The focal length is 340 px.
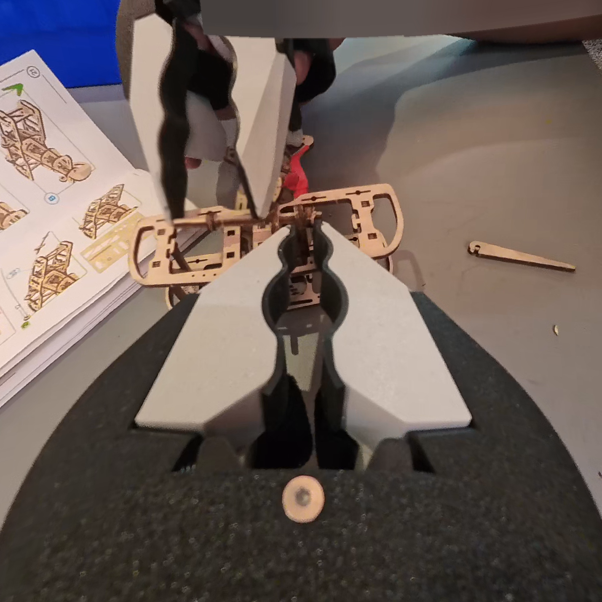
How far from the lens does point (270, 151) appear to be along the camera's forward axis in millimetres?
133

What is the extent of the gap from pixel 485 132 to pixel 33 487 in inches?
11.29

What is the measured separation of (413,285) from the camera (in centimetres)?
18.5

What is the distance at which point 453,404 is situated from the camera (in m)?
0.069

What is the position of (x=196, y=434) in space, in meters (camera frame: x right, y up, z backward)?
(-0.019, -0.024, -0.066)

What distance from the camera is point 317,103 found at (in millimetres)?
263

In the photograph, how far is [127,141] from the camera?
0.884 ft

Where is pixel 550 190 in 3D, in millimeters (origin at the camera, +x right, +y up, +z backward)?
(156, 70, -201)

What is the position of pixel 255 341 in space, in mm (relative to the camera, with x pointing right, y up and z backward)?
(-11, -9, -82)

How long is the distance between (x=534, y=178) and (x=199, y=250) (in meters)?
0.218

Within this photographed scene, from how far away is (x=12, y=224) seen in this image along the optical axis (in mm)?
222

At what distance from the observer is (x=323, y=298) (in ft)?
0.359

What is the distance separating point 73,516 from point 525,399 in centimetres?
8.1

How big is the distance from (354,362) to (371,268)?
38mm

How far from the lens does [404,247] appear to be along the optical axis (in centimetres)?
19.6

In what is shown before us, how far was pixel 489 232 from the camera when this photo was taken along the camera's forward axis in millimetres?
194

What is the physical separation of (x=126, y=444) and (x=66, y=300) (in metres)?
0.158

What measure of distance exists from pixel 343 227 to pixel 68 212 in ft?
0.621
